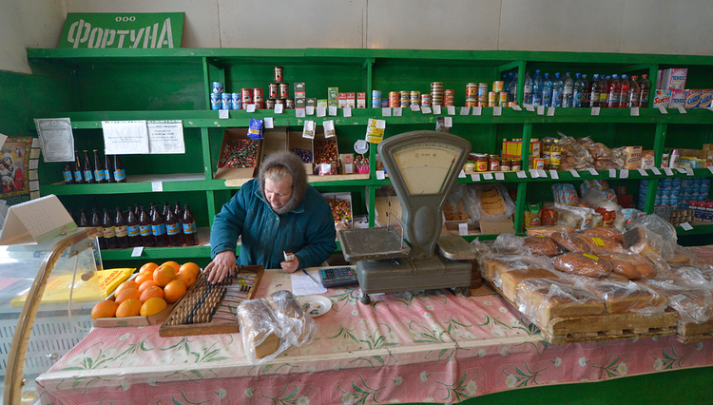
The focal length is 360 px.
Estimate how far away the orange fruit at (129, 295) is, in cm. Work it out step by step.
Endpoints: (114, 300), (140, 293)
Physical size ≈ 9.2 cm
Apparent size = √((140 − 114)² + (300 − 293)²) = 27 px
Depth = focal length × physical size ÷ apparent size = 360 × 9.2 ÷ 27 = 122.7 cm
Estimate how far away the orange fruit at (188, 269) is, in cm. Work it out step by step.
Endpoints: (180, 265), (200, 272)
Physical size ≈ 8.4 cm
Apparent size = √((200 − 180)² + (272 − 265)²) = 21 px
Depth = focal length × physical size ÷ apparent size = 360 × 8.4 ÷ 21 = 144.0 cm
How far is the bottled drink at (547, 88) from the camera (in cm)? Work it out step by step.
Endpoints: (548, 73), (546, 107)
Physical size ≈ 27.8 cm
Apparent size = √((548 − 546)² + (107 − 73)²) = 34 px
Depth = focal length × physical size ÷ apparent size = 360 × 27.8 ÷ 34 = 294.4 cm
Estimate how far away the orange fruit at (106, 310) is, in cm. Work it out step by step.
Endpoints: (91, 310), (117, 307)
Physical size ≈ 8.7 cm
Apparent size = √((117 − 91)² + (310 − 307)²) = 26 px
Depth = focal length × physical size ÷ apparent size = 360 × 8.7 ÷ 26 = 120.5 cm
